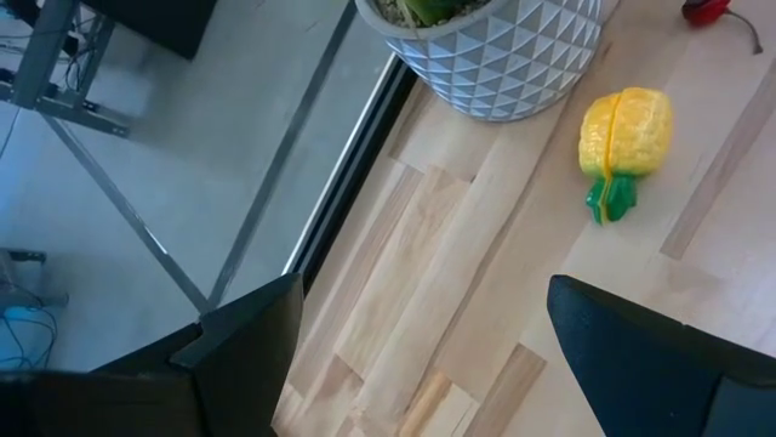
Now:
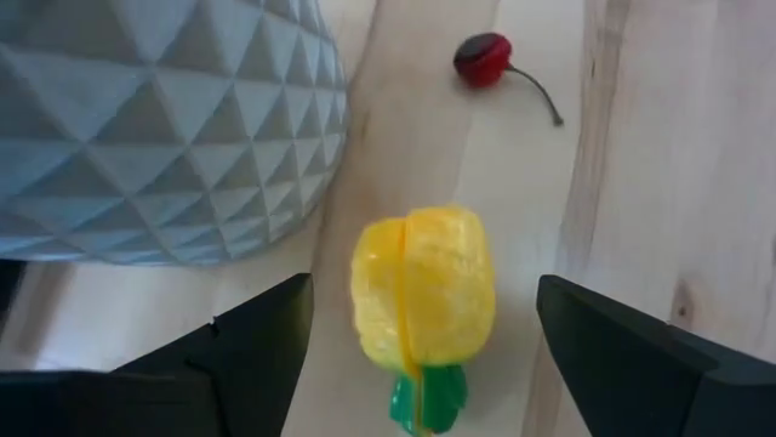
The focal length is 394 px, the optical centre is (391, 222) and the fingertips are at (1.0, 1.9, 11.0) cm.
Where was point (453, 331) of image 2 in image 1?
[636, 150]
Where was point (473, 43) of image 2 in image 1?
out of view
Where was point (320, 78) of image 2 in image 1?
[582, 8]
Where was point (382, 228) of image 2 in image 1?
[607, 98]
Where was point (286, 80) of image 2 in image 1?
[564, 5]
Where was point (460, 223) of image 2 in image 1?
[654, 94]
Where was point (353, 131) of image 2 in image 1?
[598, 53]
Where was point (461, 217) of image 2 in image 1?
[656, 92]
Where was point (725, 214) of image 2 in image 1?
out of view
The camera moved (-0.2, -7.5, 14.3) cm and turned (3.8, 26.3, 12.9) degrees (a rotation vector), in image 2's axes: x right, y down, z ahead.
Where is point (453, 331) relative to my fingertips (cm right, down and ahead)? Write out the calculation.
In image 1: (636, 150)
Lens distortion: small
With the camera's turn undone = (636, 150) rotated by (-3.8, -26.3, -12.9) degrees = (414, 159)
Parallax in y = 159 − 331 = -172 px
Pixels from centre = 159 − 222 = -63 px
Depth = (focal length × move down − pixels from centre × move ahead) ÷ parallax = (394 × (-7.5) − (-63) × 14.3) ÷ (-172) = (-2955 − (-900.9)) ÷ (-172) = -2054.1 ÷ (-172) = 11.9 cm
Right of the camera = (x − centre x) × depth ÷ focal length = (453 − 391) × 11.9 ÷ 394 = 1.9 cm
Down from the camera = (y − centre y) × depth ÷ focal length = (331 − 222) × 11.9 ÷ 394 = 3.3 cm
Offset = (right, down, depth) − fingertips = (1.9, 3.3, 11.9) − (1.0, 1.9, 11.0) = (0.9, 1.4, 0.9) cm
Between the fingers? maybe
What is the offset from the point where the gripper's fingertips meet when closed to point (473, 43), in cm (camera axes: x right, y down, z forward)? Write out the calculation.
In image 1: out of view, so can't triangulate
Estimated depth ≈ 15.7 cm
Right of the camera = (x − centre x) × depth ÷ focal length = (473 − 391) × 15.7 ÷ 394 = 3.3 cm
Down from the camera = (y − centre y) × depth ÷ focal length = (43 − 222) × 15.7 ÷ 394 = -7.1 cm
Offset = (right, down, depth) − fingertips = (3.3, -7.1, 15.7) − (1.0, 1.9, 11.0) = (2.3, -9.0, 4.7) cm
Between the fingers? no
